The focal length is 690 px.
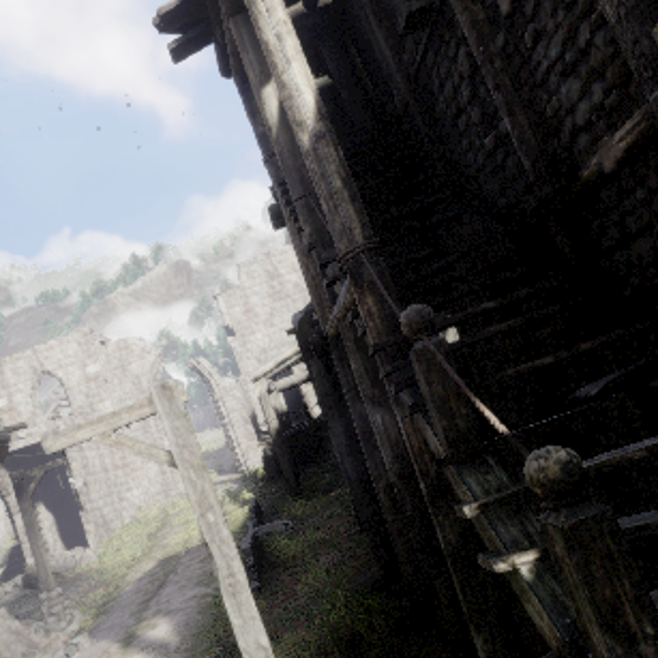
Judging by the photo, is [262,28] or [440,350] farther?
[262,28]

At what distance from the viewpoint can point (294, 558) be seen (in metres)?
17.8

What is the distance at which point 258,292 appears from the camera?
38.4 m

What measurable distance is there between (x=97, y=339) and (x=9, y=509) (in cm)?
1109

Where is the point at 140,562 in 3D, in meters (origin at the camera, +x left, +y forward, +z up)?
(6.95, 24.75, -8.49)

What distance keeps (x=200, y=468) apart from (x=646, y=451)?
4.16m

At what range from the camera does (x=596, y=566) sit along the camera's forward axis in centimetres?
354

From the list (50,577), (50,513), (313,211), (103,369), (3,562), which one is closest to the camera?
(313,211)

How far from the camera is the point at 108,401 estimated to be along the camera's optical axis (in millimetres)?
36558

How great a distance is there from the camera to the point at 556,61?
249 inches

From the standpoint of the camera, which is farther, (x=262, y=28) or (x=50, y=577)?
(x=50, y=577)

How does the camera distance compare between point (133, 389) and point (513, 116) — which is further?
point (133, 389)

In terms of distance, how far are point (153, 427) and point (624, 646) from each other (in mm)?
35240

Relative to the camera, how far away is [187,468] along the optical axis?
23.2 feet

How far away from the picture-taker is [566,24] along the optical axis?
594 centimetres

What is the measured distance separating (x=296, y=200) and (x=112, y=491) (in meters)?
29.9

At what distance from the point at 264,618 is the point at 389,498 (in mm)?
5103

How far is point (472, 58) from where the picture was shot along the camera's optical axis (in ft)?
26.0

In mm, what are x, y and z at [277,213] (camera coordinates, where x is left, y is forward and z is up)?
(1050, 13354, 2283)

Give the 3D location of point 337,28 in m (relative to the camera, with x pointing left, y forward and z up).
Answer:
(-0.12, 12.57, 5.55)

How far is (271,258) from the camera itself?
38784 millimetres

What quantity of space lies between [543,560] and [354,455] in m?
9.85

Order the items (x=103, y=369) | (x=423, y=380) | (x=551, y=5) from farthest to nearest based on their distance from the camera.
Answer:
(x=103, y=369) > (x=551, y=5) > (x=423, y=380)
